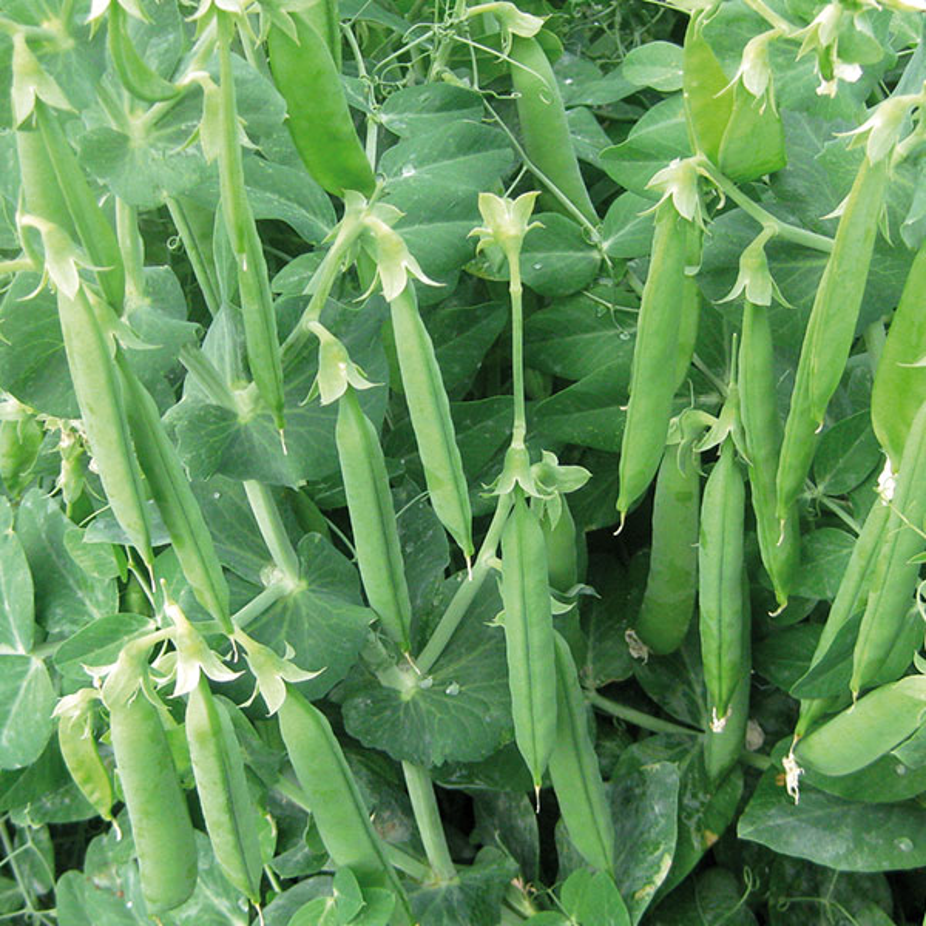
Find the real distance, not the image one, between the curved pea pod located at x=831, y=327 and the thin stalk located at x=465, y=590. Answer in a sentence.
Taking depth into account, the curved pea pod located at x=831, y=327 and the thin stalk located at x=465, y=590 are 12.5 cm apart.

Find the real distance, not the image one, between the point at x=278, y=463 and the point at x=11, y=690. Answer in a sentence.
Taking depth into account, the point at x=278, y=463 and the point at x=11, y=690 are 11.0 cm apart.

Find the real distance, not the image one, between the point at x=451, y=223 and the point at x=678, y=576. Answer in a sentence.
Taking depth into account, the point at x=451, y=223 and the point at x=678, y=576 are 11.4 cm apart.

